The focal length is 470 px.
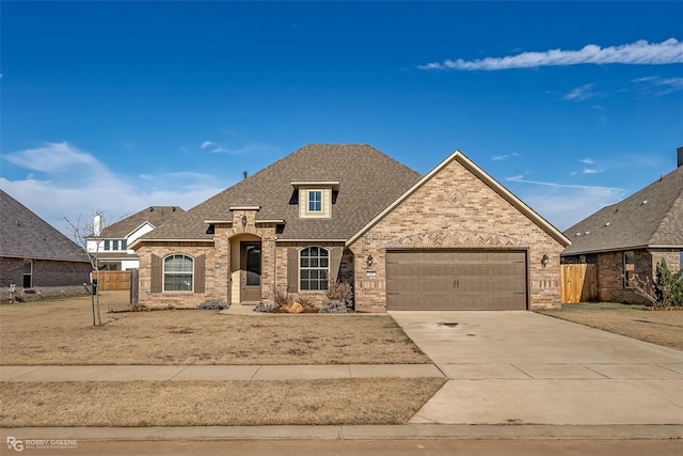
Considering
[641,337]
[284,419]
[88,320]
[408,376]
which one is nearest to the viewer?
[284,419]

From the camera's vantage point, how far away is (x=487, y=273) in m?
19.2

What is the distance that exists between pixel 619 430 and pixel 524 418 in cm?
111

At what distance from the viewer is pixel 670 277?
66.6 ft

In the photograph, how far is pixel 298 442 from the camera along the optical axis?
18.2ft

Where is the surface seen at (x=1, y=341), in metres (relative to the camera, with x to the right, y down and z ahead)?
(-9.00, 3.00, 12.36)

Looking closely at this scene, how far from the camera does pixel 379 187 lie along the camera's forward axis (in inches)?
947

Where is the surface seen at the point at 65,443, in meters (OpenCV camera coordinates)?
(-3.29, 2.57, 5.57)

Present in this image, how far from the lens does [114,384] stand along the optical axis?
7.85 m

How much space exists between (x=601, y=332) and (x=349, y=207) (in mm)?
12380

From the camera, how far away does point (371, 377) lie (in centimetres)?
822

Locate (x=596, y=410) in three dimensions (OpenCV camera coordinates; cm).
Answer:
(357, 256, 655)

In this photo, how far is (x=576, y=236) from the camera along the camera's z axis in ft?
104

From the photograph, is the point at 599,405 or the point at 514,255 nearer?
the point at 599,405

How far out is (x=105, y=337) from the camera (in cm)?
1266

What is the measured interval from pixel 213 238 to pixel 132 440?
16.0 metres

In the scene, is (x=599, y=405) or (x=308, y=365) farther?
(x=308, y=365)

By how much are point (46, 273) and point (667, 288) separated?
34.2 meters

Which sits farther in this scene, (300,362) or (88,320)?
(88,320)

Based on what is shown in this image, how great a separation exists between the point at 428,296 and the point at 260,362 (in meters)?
11.0

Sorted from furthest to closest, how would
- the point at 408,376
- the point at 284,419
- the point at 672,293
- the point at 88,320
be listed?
the point at 672,293 → the point at 88,320 → the point at 408,376 → the point at 284,419

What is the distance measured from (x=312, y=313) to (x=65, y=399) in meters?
12.2

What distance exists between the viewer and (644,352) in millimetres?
10422
